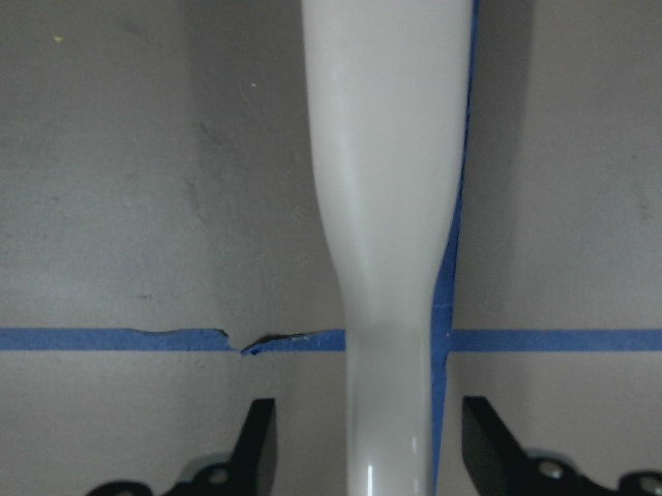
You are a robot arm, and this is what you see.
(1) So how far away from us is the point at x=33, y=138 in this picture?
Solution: 7 in
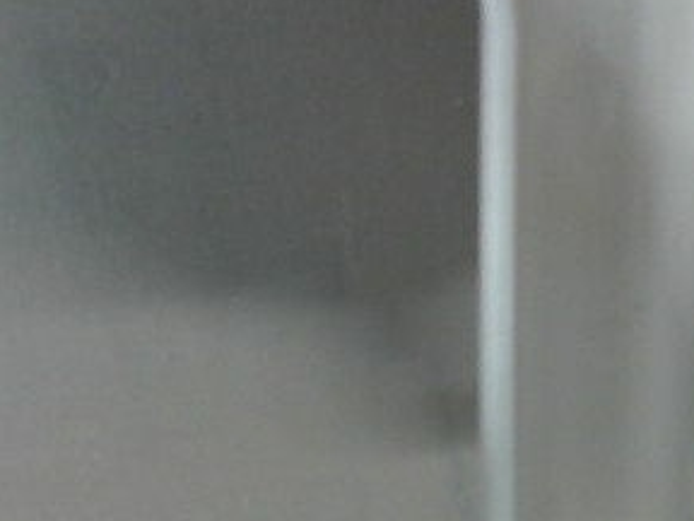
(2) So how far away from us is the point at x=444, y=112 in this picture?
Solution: 8 in
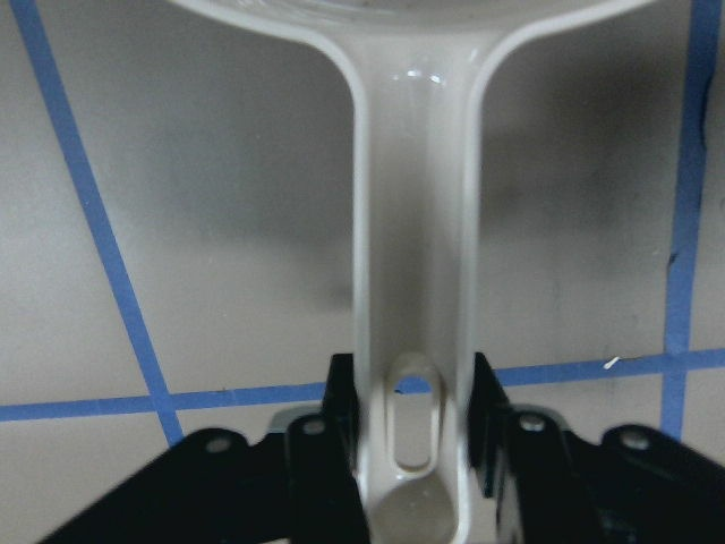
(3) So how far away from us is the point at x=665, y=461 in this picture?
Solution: 4 in
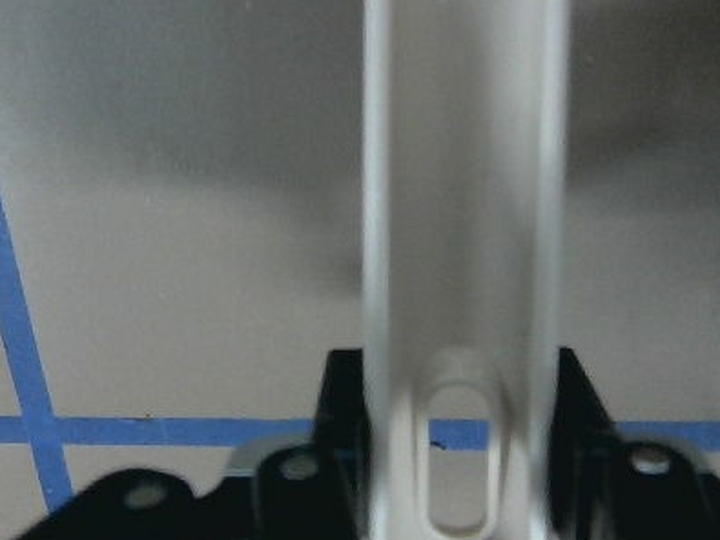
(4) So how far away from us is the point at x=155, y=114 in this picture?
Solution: 9 in
